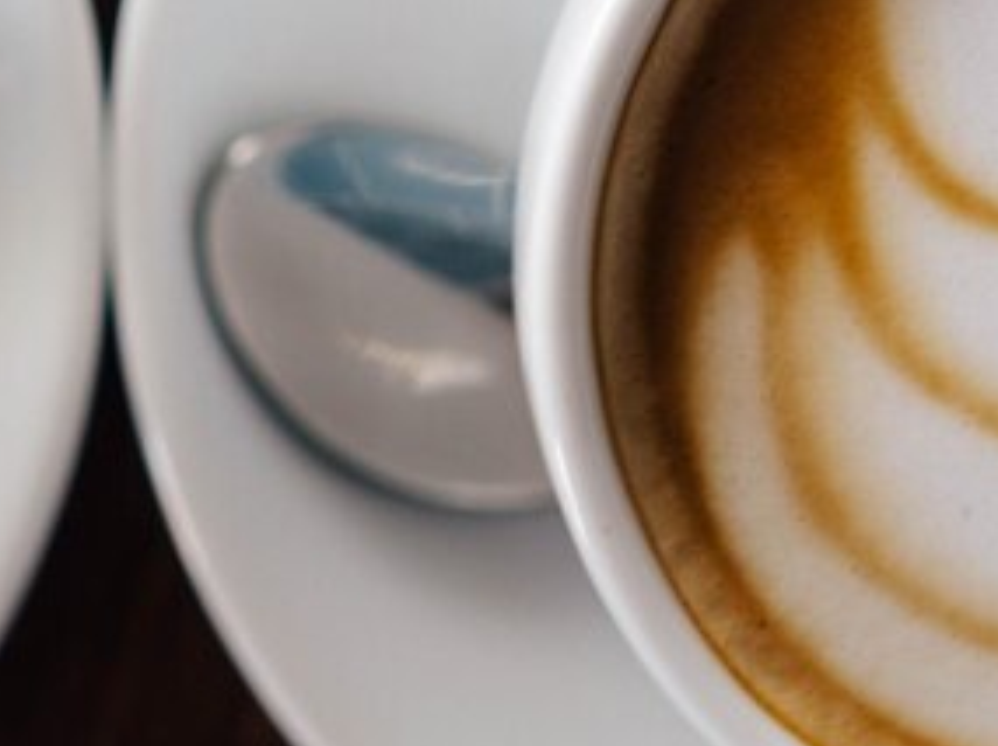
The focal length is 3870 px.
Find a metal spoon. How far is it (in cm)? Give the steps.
Location: (376, 306)
Edge pixels: (267, 131), (506, 509)
Size in the image = √((506 − 267)² + (509 − 131)²) = 447 px
True size ≈ 3.3 cm
Distance from the camera = focal length × true size / size in the image = 3870 × 3.3 / 447 = 28.6 cm
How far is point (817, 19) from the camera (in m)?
0.261
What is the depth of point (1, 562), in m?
0.282
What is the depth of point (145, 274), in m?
0.277
